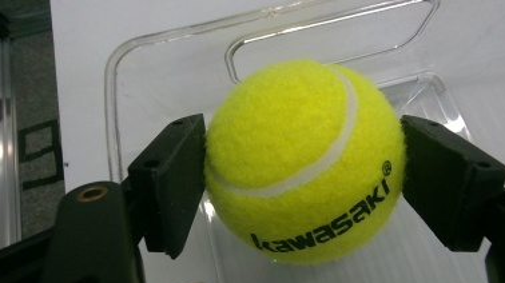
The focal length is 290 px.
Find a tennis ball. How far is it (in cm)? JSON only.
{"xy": [305, 160], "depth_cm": 6.3}
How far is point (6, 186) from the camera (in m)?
0.84
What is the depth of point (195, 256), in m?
0.14
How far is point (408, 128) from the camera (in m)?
0.09
